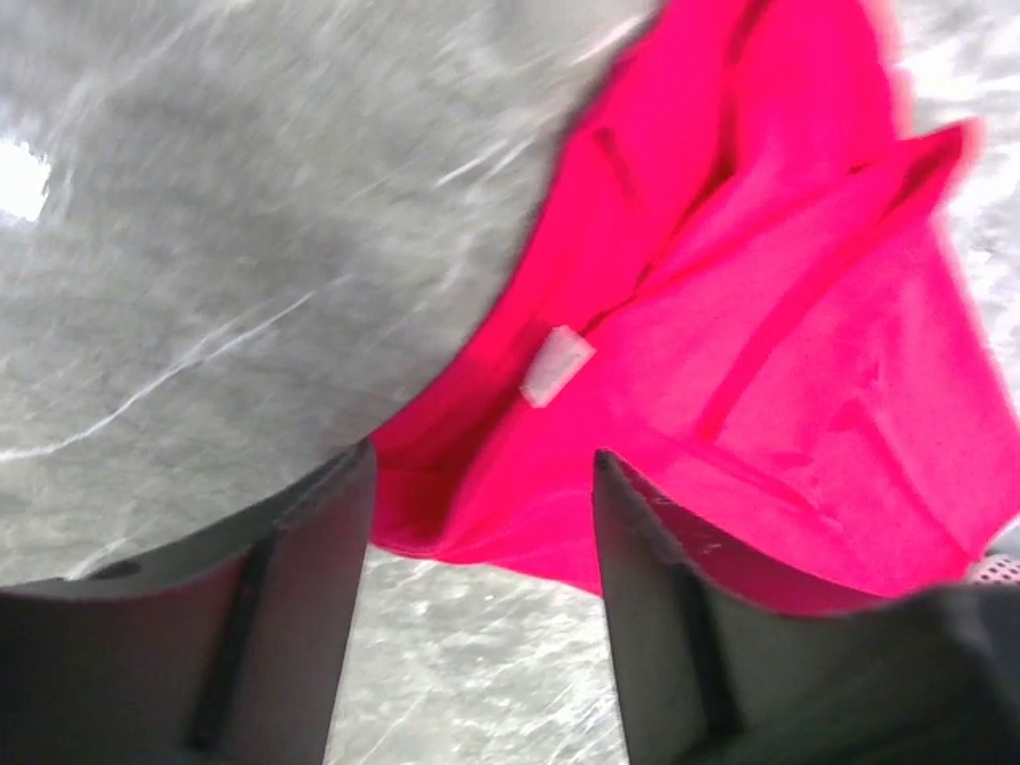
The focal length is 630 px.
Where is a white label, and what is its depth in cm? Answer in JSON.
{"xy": [564, 351], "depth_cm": 20.9}
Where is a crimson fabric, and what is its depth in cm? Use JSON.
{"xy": [738, 243], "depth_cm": 23.7}
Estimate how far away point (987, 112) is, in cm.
29.0
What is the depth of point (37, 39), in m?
0.131
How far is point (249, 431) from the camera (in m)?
0.197
